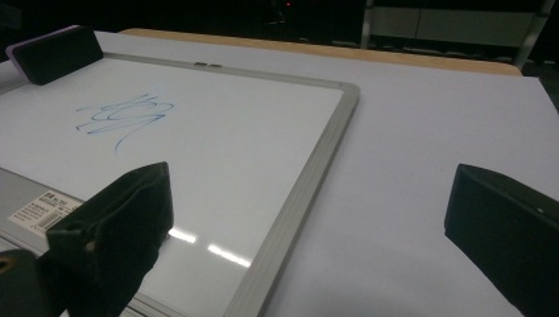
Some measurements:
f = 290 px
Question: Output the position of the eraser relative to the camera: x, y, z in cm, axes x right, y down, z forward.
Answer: -30.8, -14.4, 39.5

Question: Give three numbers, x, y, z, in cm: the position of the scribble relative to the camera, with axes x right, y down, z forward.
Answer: -17.2, -4.7, 31.5

